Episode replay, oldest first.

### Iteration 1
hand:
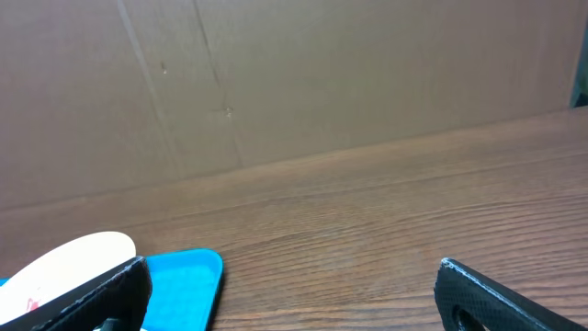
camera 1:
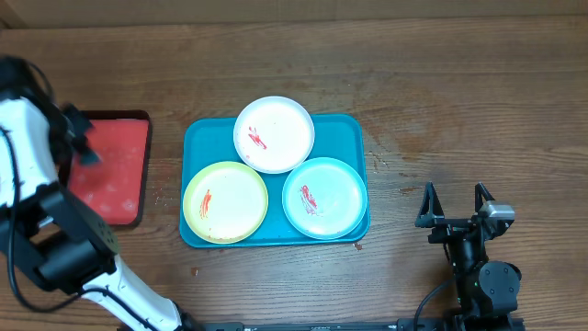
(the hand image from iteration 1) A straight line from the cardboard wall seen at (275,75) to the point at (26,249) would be 0.555 meters long.

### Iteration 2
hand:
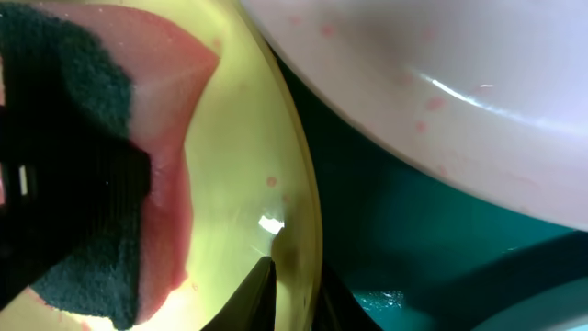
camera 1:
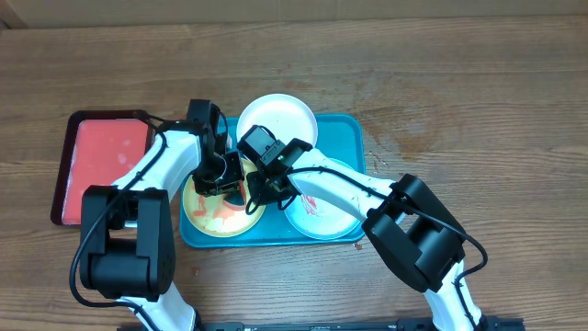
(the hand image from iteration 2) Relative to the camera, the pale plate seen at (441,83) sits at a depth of 0.073 meters.
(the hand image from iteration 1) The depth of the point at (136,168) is 0.672 meters.
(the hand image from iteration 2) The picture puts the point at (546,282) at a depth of 0.081 meters.
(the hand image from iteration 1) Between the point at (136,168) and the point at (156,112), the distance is 0.152 meters.
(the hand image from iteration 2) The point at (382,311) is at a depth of 0.098 meters.
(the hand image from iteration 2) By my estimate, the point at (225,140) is 0.091 meters from the camera.
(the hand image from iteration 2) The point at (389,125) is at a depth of 0.074 meters.
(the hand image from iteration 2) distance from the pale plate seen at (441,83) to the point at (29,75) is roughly 0.107 meters
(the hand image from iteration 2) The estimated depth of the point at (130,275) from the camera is 0.094 meters.
